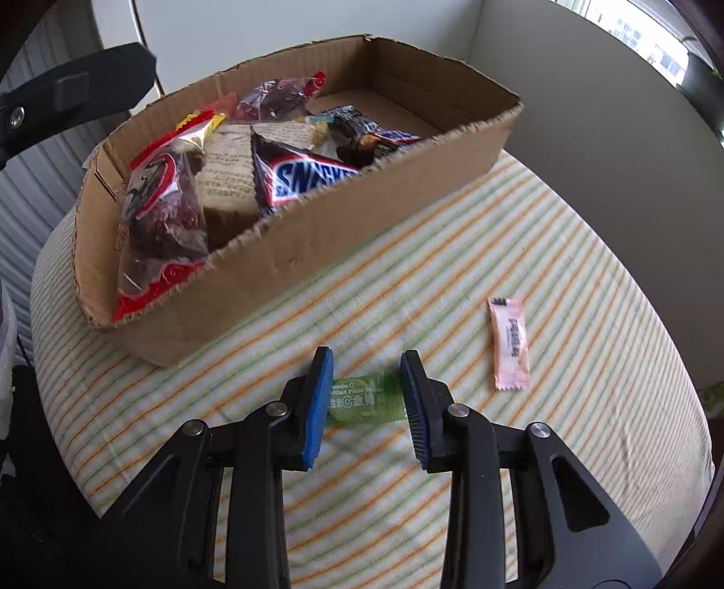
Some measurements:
Q1. Depth estimate for the striped cloth located at (566, 254), please. Use a full sentence.
A1. In this image, the depth of the striped cloth located at (566, 254) is roughly 171mm.

Q2. Can you tell how far the cardboard box located at (344, 236) is from the camera? Use a full sentence.
A2. The cardboard box located at (344, 236) appears at a camera distance of 138mm.

Q3. What's the camera's distance to the spot at pixel (199, 277)? Use a full sentence.
A3. Looking through the camera, the spot at pixel (199, 277) is about 86mm away.

Q4. Give the depth of the pink packet located at (510, 345) relative to the camera. Use a full sentence.
A4. The depth of the pink packet located at (510, 345) is 143mm.

Q5. Please tell me the depth of the green candy located at (364, 401) as seen from the camera. Use a full sentence.
A5. The green candy located at (364, 401) has a depth from the camera of 116mm.

